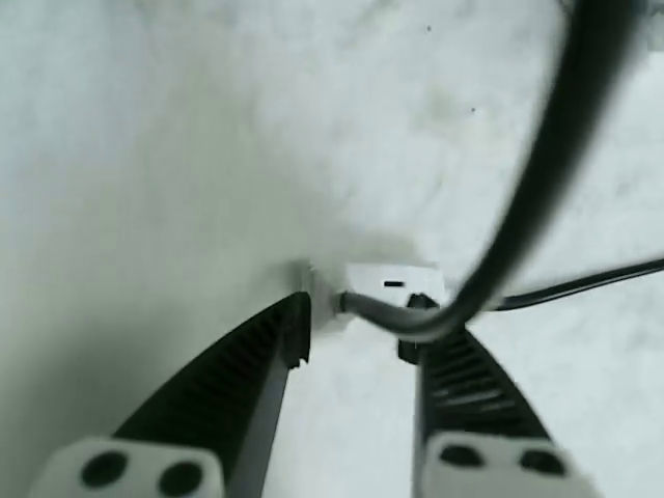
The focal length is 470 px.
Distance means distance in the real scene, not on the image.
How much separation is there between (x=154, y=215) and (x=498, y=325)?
0.129 meters

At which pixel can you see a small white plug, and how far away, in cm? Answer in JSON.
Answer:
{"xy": [389, 283], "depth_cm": 16.0}

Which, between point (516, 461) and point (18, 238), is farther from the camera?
point (18, 238)

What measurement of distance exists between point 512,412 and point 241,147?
0.125m

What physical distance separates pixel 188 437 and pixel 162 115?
0.123m

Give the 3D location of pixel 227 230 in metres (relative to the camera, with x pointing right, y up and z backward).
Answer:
(-0.041, 0.007, -0.165)

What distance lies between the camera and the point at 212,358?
0.104 m

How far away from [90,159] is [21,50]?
1.85 inches

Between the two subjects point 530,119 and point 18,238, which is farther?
point 530,119

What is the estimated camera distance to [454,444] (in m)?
0.079

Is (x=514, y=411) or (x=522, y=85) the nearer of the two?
(x=514, y=411)

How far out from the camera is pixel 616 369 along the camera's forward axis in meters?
0.174

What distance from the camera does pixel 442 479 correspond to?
0.234 feet

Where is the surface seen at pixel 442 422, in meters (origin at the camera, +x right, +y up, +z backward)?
(0.018, -0.032, -0.086)

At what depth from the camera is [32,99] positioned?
0.163 metres

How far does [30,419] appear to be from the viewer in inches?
6.01

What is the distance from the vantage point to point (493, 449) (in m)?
0.078

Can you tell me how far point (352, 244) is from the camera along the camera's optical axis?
16.9cm
